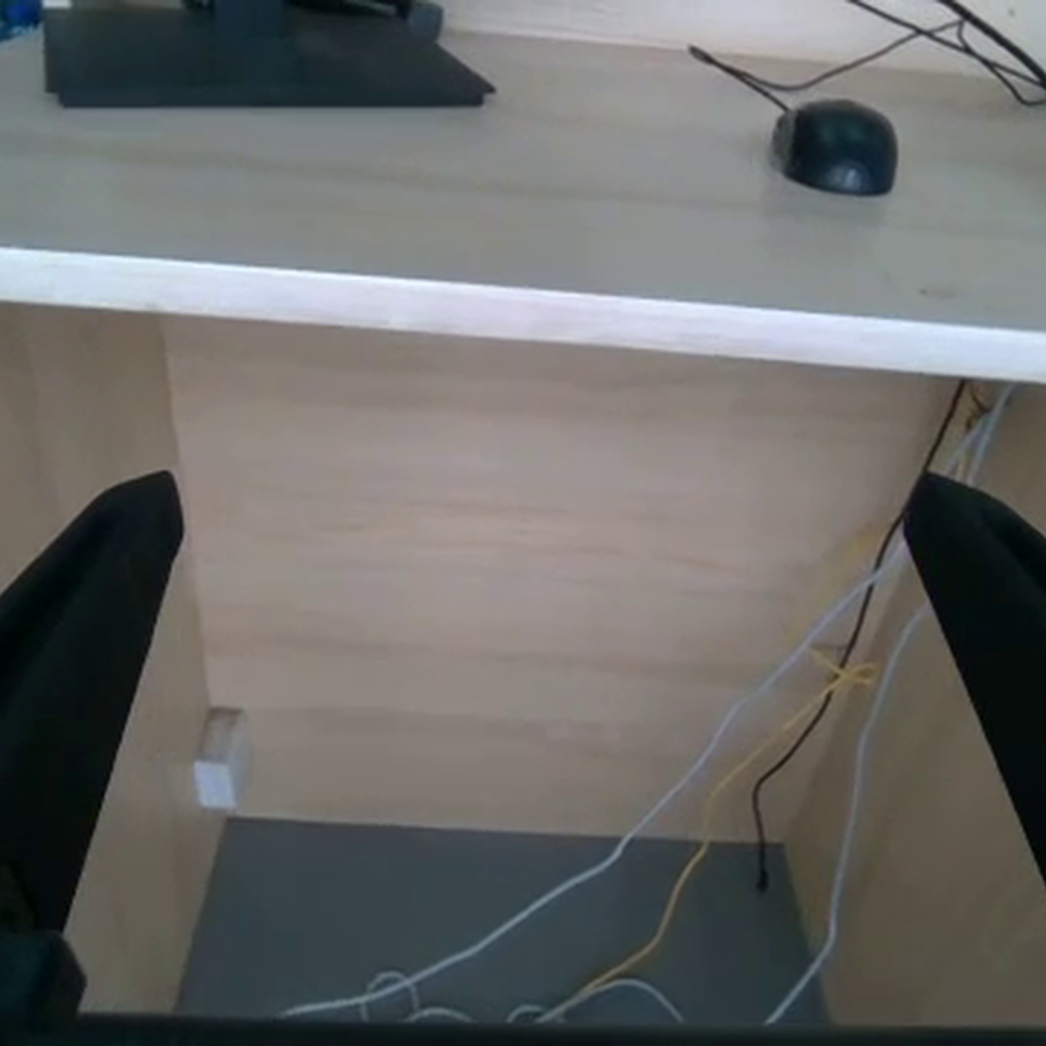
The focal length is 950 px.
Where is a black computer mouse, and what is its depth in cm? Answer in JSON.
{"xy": [835, 135], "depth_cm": 44.4}
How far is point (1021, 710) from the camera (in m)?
0.107
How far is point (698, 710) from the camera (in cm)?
113.1
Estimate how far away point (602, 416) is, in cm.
87.7
